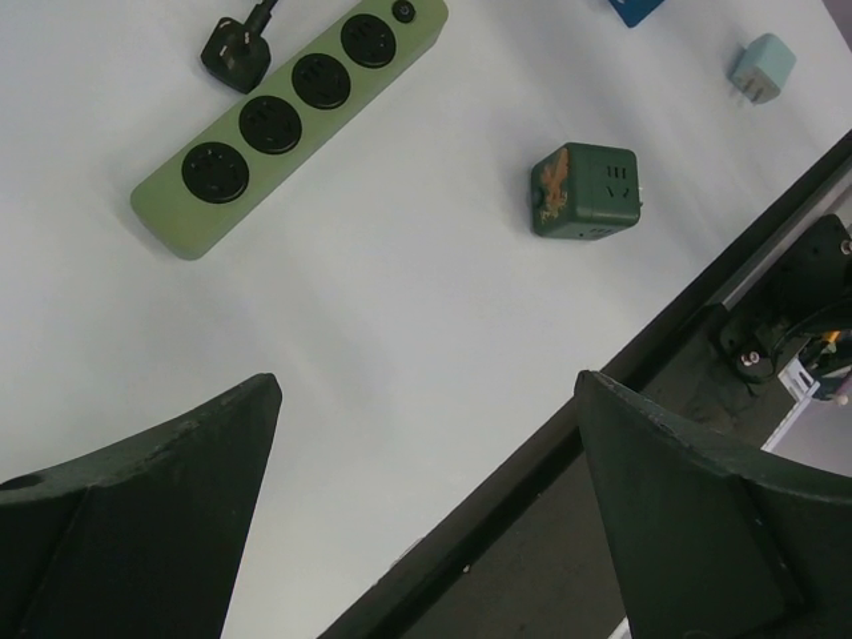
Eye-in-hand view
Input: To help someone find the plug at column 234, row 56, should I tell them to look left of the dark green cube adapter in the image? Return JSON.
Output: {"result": "yes"}
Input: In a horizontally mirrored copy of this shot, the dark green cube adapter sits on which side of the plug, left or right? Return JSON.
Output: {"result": "left"}
